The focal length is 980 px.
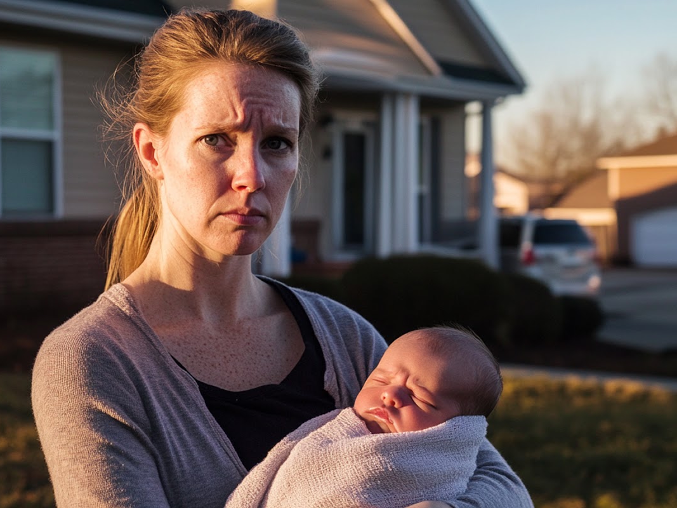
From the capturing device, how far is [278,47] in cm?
209

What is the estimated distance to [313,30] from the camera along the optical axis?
12.9m

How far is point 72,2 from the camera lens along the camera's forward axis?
10.8 meters

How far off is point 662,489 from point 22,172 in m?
8.10

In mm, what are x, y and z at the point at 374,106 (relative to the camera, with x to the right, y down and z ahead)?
(569, -2320, 15436)

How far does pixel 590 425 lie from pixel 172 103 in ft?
20.1

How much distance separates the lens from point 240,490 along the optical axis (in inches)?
76.0

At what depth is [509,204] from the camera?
222 ft

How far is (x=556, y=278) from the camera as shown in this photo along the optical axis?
16549 millimetres

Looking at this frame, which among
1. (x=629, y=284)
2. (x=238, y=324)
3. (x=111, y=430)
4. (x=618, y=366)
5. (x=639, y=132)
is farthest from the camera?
(x=639, y=132)

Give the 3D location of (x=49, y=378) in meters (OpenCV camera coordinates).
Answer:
(-0.54, 0.23, 1.84)

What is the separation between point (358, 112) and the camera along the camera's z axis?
15.2 meters

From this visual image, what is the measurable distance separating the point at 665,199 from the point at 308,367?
106 ft

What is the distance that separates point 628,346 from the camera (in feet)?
41.9

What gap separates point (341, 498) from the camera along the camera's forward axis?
6.21 feet

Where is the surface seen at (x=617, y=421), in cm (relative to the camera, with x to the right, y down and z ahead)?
(222, 133, 780)

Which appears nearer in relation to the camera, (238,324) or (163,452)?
(163,452)

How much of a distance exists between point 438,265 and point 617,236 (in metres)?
23.2

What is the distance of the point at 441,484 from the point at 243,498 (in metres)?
0.40

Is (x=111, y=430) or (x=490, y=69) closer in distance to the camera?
(x=111, y=430)

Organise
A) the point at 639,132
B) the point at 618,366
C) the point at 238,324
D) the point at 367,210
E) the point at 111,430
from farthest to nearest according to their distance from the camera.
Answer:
the point at 639,132, the point at 367,210, the point at 618,366, the point at 238,324, the point at 111,430

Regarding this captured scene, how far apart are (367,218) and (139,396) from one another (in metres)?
13.5

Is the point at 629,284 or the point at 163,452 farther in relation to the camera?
the point at 629,284
